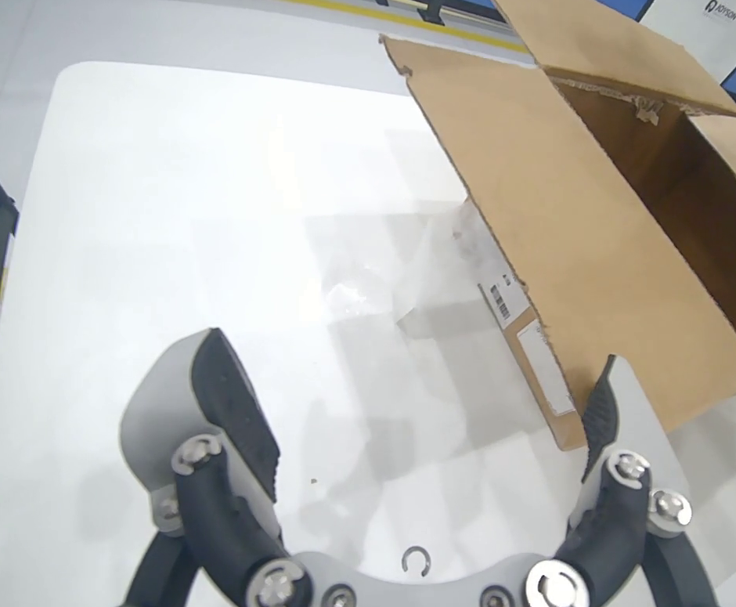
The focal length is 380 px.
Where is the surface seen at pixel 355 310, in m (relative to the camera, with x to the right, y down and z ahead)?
(-0.009, 0.006, 0.307)

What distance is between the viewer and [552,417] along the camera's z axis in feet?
0.911

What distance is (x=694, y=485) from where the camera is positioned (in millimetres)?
277

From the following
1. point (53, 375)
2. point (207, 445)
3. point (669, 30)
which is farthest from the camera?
point (669, 30)

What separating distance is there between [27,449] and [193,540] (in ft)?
0.717

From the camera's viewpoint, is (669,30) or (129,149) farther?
(669,30)

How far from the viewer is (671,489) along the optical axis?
7.4cm

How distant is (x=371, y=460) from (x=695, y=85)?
1.526 feet

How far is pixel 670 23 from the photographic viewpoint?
250.0 cm

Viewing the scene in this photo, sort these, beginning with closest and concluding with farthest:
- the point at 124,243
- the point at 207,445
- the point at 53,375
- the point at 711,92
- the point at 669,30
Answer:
1. the point at 207,445
2. the point at 53,375
3. the point at 124,243
4. the point at 711,92
5. the point at 669,30

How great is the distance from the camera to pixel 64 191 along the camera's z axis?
310 millimetres

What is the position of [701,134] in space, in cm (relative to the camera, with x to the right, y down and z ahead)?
(30.1, -15.8, 30.5)

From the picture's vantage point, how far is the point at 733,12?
2470mm

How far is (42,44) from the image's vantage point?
1.383 m

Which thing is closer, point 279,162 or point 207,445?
point 207,445

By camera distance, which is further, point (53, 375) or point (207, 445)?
point (53, 375)

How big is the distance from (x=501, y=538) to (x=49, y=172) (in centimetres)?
43.4

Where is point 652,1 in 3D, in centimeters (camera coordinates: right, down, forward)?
(193.6, -211.5, 236.4)

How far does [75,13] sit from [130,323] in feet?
6.277

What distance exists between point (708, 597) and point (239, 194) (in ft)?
1.217

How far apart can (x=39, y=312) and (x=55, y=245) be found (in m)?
0.055

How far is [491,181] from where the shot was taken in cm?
18.0

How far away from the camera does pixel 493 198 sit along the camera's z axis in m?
0.174
